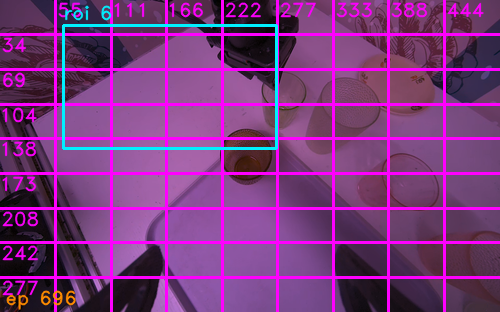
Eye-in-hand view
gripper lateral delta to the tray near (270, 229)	right 3.5 cm
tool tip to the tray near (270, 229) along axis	14.2 cm
